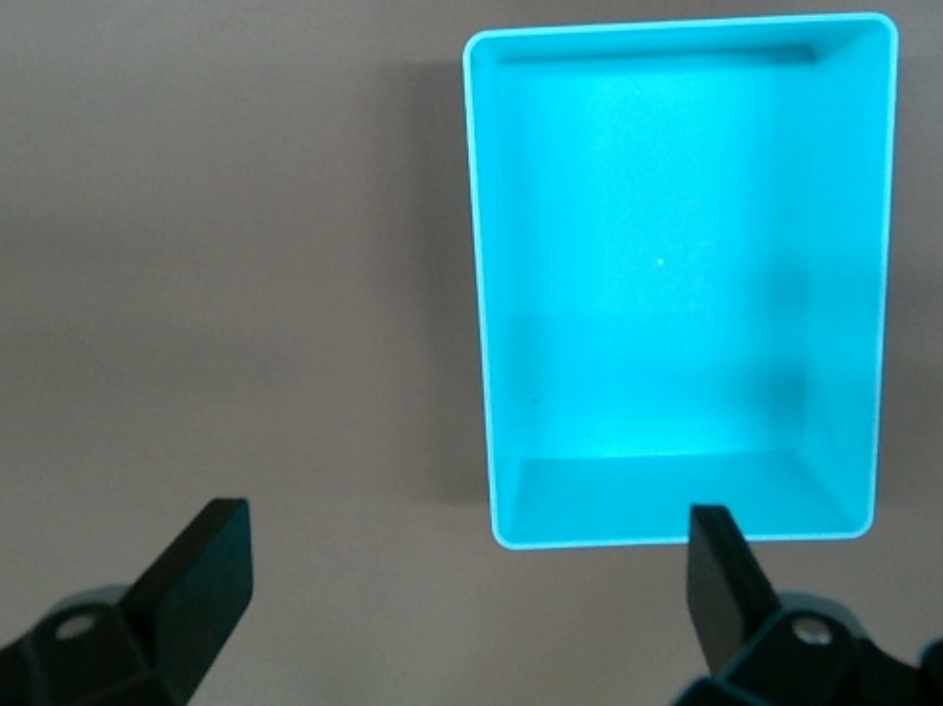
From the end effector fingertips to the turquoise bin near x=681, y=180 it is 40 cm.
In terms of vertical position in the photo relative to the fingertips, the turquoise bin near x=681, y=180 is further up.
